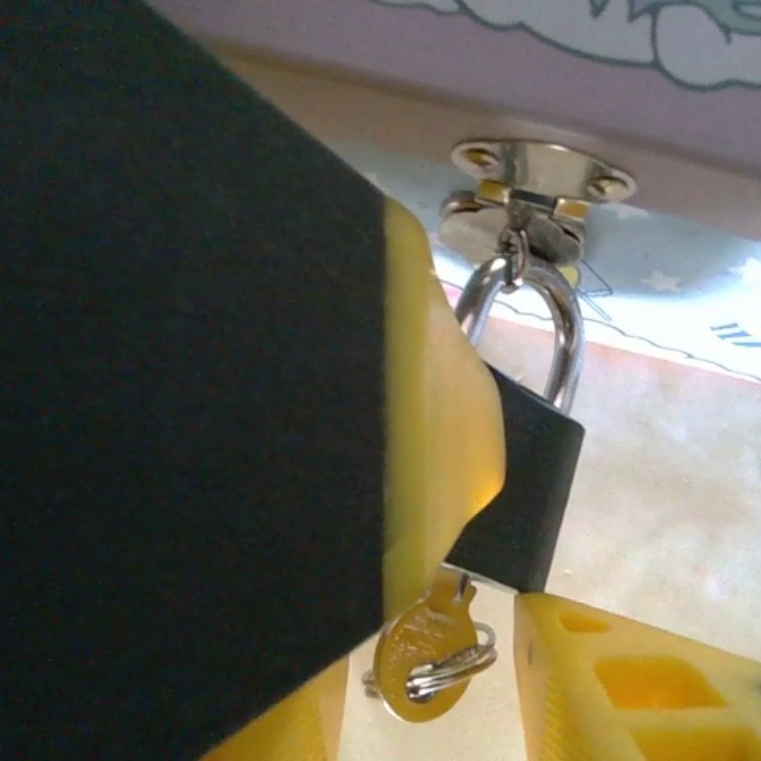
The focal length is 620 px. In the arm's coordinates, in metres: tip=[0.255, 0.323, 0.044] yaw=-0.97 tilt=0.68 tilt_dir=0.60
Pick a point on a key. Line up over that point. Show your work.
Key: at (417, 649)
Spot straight below the gripper: (439, 615)
Offset right in the picture ≈ -0.003 m
Offset up in the picture ≈ -0.004 m
Picture right, in the arm's axes = (cos(yaw), sin(yaw)) = (cos(-0.97), sin(-0.97)) = (0.565, -0.825)
Picture up, in the arm's axes = (-sin(yaw), cos(yaw)) = (0.825, 0.565)
Move = offset right × picture right + offset up × picture up = -0.003 × (0.565, -0.825) + (-0.004) × (0.825, 0.565) = (-0.005, 0.000) m
Target = tip + move = (0.255, 0.323) + (-0.005, 0.000) = (0.250, 0.323) m
Length of the move = √((-0.005)² + 0.000²) = 0.005 m
Lined up to begin with (within 0.02 m)? 0.005 < 0.02, so yes
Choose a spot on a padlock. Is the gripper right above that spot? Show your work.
Padlock: at (523, 492)
Spot straight below the gripper: (439, 615)
Offset right in the picture ≈ 0.012 m
Offset up in the picture ≈ 0.018 m
Picture right, in the arm's axes = (cos(yaw), sin(yaw)) = (cos(-0.97), sin(-0.97)) = (0.565, -0.825)
Picture up, in the arm's axes = (-sin(yaw), cos(yaw)) = (0.825, 0.565)
Move = offset right × picture right + offset up × picture up = 0.012 × (0.565, -0.825) + 0.018 × (0.825, 0.565) = (0.022, 0.000) m
Target = tip + move = (0.255, 0.323) + (0.022, 0.000) = (0.277, 0.323) m
Length of the move = √(0.022² + 0.000²) = 0.022 m
Lined up (within 0.02 m)? 0.022 ≥ 0.02, so no
